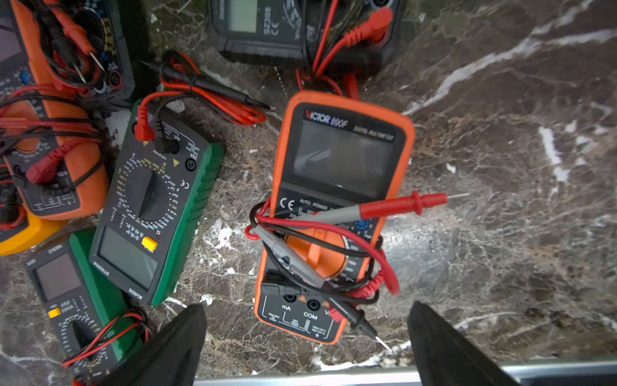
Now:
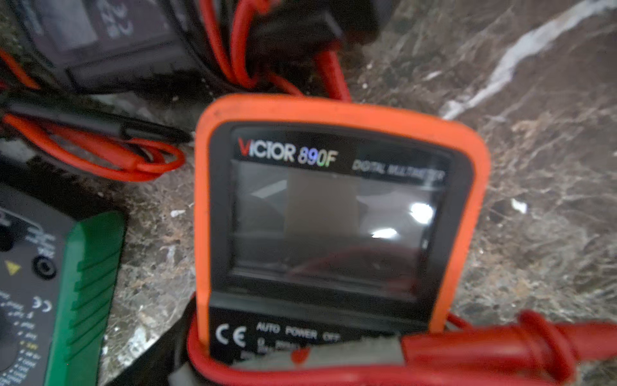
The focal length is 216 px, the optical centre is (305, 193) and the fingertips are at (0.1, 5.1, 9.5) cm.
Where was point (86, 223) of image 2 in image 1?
[213, 145]
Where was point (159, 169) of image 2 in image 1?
[255, 119]
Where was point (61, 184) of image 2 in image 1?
[196, 126]
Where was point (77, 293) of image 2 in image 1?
[201, 182]
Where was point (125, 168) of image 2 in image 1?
[243, 116]
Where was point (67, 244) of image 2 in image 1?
[203, 154]
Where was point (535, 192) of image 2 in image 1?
[461, 161]
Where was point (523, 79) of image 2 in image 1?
[455, 94]
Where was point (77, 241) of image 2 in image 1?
[208, 153]
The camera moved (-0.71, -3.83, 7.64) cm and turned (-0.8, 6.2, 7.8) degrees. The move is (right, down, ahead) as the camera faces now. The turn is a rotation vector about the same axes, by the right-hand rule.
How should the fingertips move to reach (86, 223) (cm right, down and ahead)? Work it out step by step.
Same point in image 1: (213, 145)
Lens distortion: small
Without the rotation = (213, 145) rotated by (0.8, -6.2, -7.8) degrees = (177, 154)
Disparity in x = 177 − 86 = 91 px
Pixels from centre = 177 − 305 = -128 px
Depth = (focal length × move right − pixels from centre × move ahead) / disparity = (216 × (-0.71) − (-128) × 7.64) / 91 = (-153.36 − (-977.92)) / 91 = 824.56 / 91 = 9.1 cm
Right of the camera = (x − centre x) × depth / focal length = (86 − 305) × 9.1 / 216 = -9.2 cm
Down from the camera = (y − centre y) × depth / focal length = (223 − 193) × 9.1 / 216 = 1.3 cm
From the fingertips = (right, down, depth) − fingertips = (-9.2, 1.3, 9.1) − (0.1, 5.1, 9.5) = (-9.3, -3.8, -0.4) cm
Would the fingertips close on that exact spot? no
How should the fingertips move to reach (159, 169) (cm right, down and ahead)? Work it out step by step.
Same point in image 1: (255, 119)
Lens distortion: small
Without the rotation = (255, 119) rotated by (0.8, -6.2, -7.8) degrees = (219, 122)
Disparity in x = 219 − 159 = 60 px
Pixels from centre = 219 − 305 = -86 px
Depth = (focal length × move right − pixels from centre × move ahead) / disparity = (216 × (-0.71) − (-86) × 7.64) / 60 = (-153.36 − (-657.04)) / 60 = 503.68 / 60 = 8.4 cm
Right of the camera = (x − centre x) × depth / focal length = (159 − 305) × 8.4 / 216 = -5.7 cm
Down from the camera = (y − centre y) × depth / focal length = (169 − 193) × 8.4 / 216 = -0.9 cm
From the fingertips = (right, down, depth) − fingertips = (-5.7, -0.9, 8.4) − (0.1, 5.1, 9.5) = (-5.8, -6.0, -1.1) cm
Would the fingertips close on that exact spot? no
